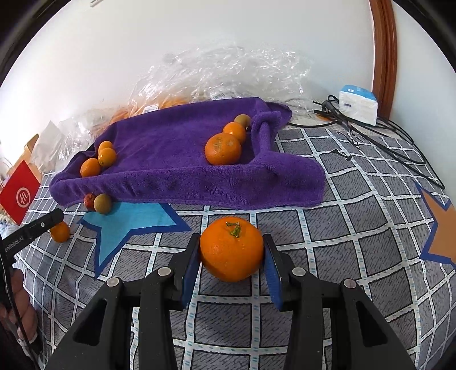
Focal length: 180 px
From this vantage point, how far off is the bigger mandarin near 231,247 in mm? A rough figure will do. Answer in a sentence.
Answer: Measured from the camera, the bigger mandarin near 231,247 is 92mm away.
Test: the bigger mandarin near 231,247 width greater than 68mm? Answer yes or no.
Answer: no
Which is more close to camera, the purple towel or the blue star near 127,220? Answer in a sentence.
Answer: Between the purple towel and the blue star near 127,220, the one that comes first in depth is the blue star.
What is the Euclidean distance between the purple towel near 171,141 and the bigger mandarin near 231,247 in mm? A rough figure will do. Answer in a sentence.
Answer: The vector from the purple towel near 171,141 to the bigger mandarin near 231,247 has a length of 222mm.
